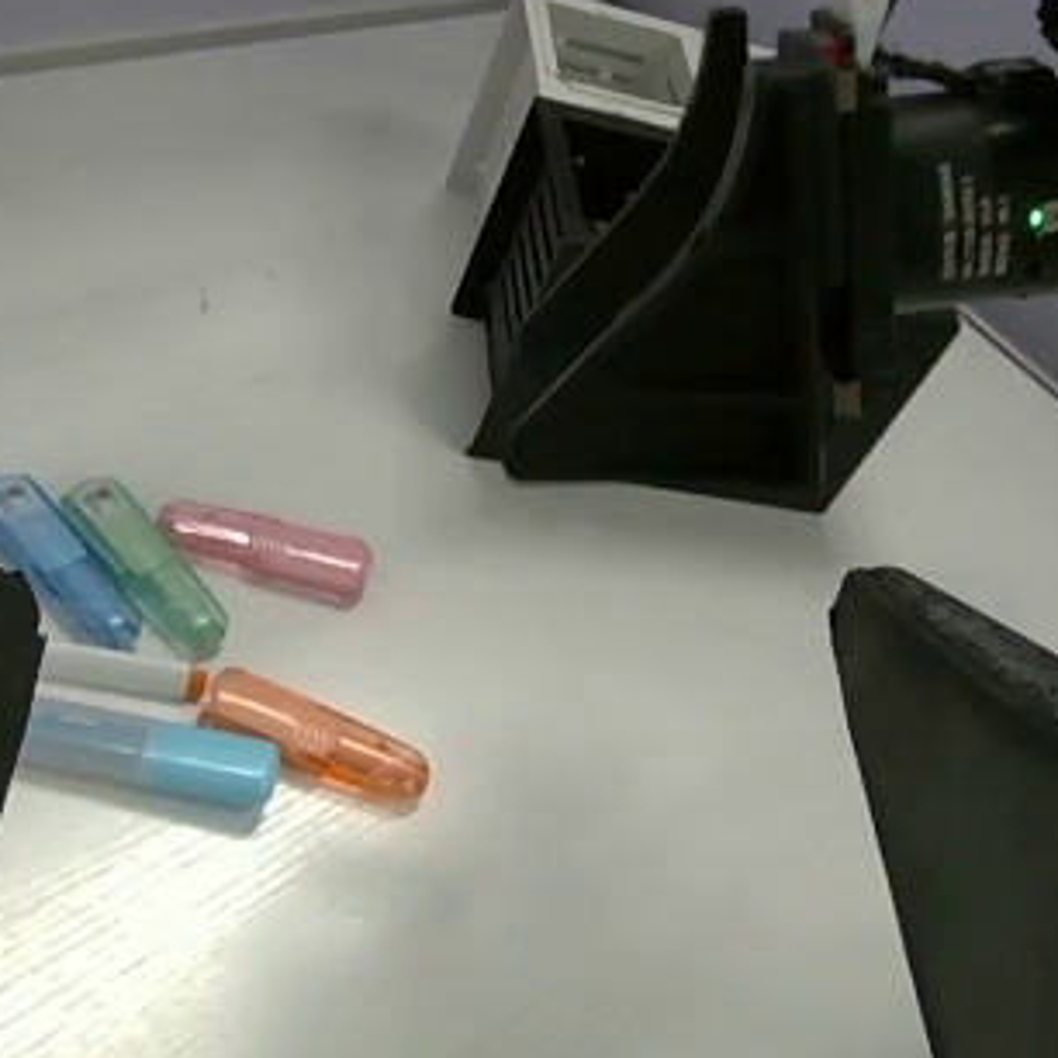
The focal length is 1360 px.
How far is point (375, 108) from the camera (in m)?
0.803
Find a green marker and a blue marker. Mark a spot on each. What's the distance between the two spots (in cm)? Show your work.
Green marker: at (101, 509), depth ≈ 51.9 cm
Blue marker: at (8, 509), depth ≈ 50.5 cm
Difference across the image ≈ 3.1 cm
Depth difference = 51.9 - 50.5 = 1.4 cm
Total distance = sqrt(difference across the image^2 + depth difference^2) = sqrt(3.1^2 + 1.4^2) = 3.4 cm
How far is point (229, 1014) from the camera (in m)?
0.417
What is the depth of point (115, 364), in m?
0.590
